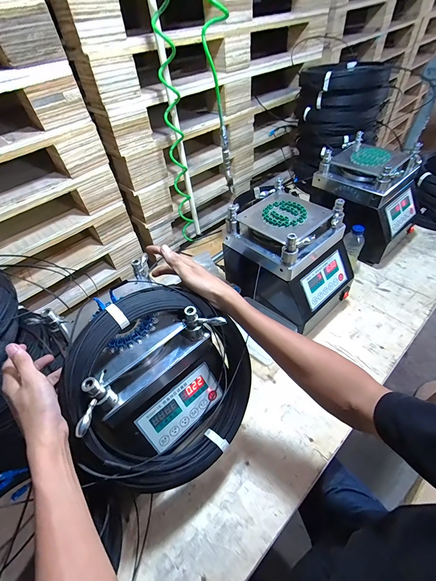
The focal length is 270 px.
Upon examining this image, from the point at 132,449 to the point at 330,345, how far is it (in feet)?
1.717

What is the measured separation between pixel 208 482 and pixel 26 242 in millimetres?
788

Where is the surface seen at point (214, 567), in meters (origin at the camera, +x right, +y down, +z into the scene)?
(-0.006, 0.460, 0.446)

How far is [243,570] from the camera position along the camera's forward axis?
44.2cm

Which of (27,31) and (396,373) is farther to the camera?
(396,373)

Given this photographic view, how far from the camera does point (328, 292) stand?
0.672 m

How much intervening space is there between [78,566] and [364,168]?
3.164ft

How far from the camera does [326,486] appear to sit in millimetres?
558

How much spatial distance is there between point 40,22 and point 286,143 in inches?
42.30

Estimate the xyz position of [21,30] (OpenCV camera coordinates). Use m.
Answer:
(-0.406, -0.538, 0.555)

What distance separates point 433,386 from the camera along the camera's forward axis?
1.340m

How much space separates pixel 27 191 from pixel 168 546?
0.859 m

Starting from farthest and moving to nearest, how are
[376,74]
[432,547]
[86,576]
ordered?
[376,74]
[86,576]
[432,547]

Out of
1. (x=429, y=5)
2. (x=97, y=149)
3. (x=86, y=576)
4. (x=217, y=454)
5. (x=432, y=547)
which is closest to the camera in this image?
(x=432, y=547)

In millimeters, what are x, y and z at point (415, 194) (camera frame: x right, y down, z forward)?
(651, -316, 884)

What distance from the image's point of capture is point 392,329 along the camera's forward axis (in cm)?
72.4

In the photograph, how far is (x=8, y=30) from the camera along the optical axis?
54.4cm

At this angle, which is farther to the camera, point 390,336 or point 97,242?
point 97,242

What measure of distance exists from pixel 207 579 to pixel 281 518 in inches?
5.98

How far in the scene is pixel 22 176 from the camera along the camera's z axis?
88.0 centimetres

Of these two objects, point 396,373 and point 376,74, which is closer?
point 376,74

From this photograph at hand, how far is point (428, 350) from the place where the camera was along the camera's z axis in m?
1.520

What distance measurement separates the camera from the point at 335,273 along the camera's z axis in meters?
0.688
